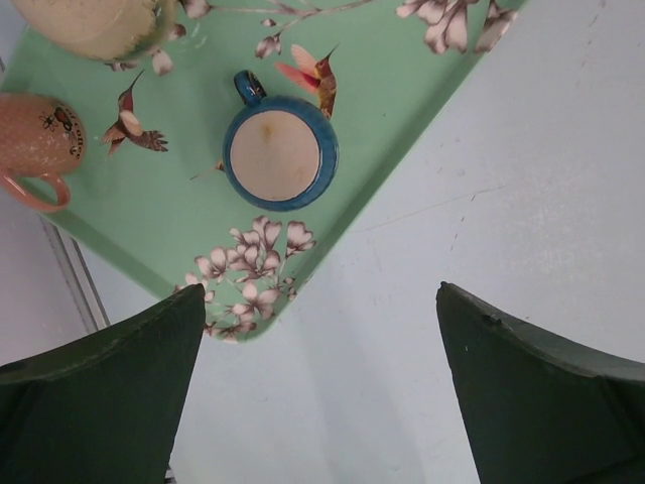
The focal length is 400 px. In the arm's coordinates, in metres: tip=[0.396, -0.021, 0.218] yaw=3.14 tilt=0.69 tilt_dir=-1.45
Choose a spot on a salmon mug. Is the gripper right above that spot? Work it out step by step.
Salmon mug: pixel (41, 130)
Spot straight below the gripper: (346, 221)
Offset right in the image ≈ -0.235 m
Offset up in the image ≈ 0.076 m
Image right, in the arm's axes = (cos(yaw), sin(yaw)) = (cos(3.14), sin(3.14)) = (-1.000, 0.002)
Image up, in the arm's axes = (-sin(yaw), cos(yaw)) = (-0.002, -1.000)
Move = offset right * image right + offset up * image up = -0.235 * (-1.000, 0.002) + 0.076 * (-0.002, -1.000) = (0.235, -0.076) m
Target = tip + move = (0.396, -0.021) + (0.235, -0.076) = (0.631, -0.097) m
Length of the move = sqrt(0.235^2 + (-0.076)^2) = 0.247 m
Lined up (within 0.02 m)? 0.247 >= 0.02, so no
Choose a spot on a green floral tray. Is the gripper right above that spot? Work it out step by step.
Green floral tray: pixel (175, 229)
Spot straight below the gripper: (346, 221)
Offset right in the image ≈ -0.156 m
Offset up in the image ≈ -0.009 m
Image right, in the arm's axes = (cos(yaw), sin(yaw)) = (cos(3.14), sin(3.14)) = (-1.000, 0.002)
Image up, in the arm's axes = (-sin(yaw), cos(yaw)) = (-0.002, -1.000)
Move = offset right * image right + offset up * image up = -0.156 * (-1.000, 0.002) + (-0.009) * (-0.002, -1.000) = (0.156, 0.009) m
Target = tip + move = (0.396, -0.021) + (0.156, 0.009) = (0.552, -0.012) m
Length of the move = sqrt(0.156^2 + 0.009^2) = 0.156 m
Lined up (within 0.02 m)? 0.156 >= 0.02, so no
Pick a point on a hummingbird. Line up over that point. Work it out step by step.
Hummingbird: pixel (314, 76)
Spot straight below the gripper: (346, 221)
Offset right in the image ≈ -0.026 m
Offset up in the image ≈ 0.117 m
Image right, in the arm's axes = (cos(yaw), sin(yaw)) = (cos(3.14), sin(3.14)) = (-1.000, 0.002)
Image up, in the arm's axes = (-sin(yaw), cos(yaw)) = (-0.002, -1.000)
Move = offset right * image right + offset up * image up = -0.026 * (-1.000, 0.002) + 0.117 * (-0.002, -1.000) = (0.026, -0.117) m
Target = tip + move = (0.396, -0.021) + (0.026, -0.117) = (0.422, -0.138) m
Length of the move = sqrt(0.026^2 + (-0.117)^2) = 0.120 m
Lined up before moving (within 0.02 m)? 0.120 >= 0.02, so no
